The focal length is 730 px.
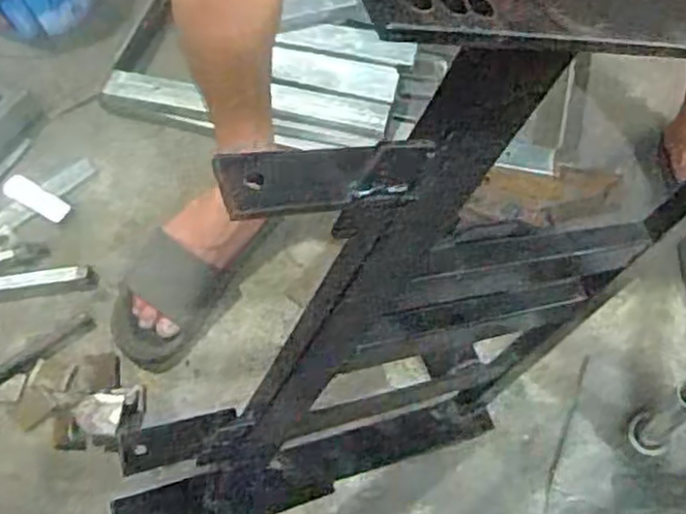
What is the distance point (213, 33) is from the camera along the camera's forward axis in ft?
2.21

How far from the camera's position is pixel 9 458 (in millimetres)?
833

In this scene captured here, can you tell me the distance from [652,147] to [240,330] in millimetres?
574

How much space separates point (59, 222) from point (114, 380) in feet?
0.73

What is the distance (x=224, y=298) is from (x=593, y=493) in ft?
1.51

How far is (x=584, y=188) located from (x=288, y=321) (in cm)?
40.5

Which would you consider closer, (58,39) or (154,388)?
(154,388)

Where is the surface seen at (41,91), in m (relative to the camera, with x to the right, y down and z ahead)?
(-0.394, -0.226, 1.042)

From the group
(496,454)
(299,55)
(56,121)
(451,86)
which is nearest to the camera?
(451,86)

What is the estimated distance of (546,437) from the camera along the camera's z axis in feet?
2.51

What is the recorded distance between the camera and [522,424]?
775 millimetres

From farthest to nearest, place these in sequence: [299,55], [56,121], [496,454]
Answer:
[56,121]
[299,55]
[496,454]

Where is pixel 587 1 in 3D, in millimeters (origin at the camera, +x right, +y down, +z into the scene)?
(80, -84, 223)

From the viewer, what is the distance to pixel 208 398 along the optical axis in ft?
2.69

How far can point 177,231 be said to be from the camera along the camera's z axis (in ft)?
2.84

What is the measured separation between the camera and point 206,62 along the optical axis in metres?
0.70

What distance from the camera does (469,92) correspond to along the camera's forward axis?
0.29 metres

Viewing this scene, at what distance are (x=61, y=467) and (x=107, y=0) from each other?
0.68 metres

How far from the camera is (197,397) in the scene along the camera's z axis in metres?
0.83

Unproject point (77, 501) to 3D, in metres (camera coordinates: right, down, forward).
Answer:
(-0.256, 0.240, 0.801)

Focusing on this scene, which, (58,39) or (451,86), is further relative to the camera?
(58,39)

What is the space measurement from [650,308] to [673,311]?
2.7cm

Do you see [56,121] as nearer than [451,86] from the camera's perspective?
No
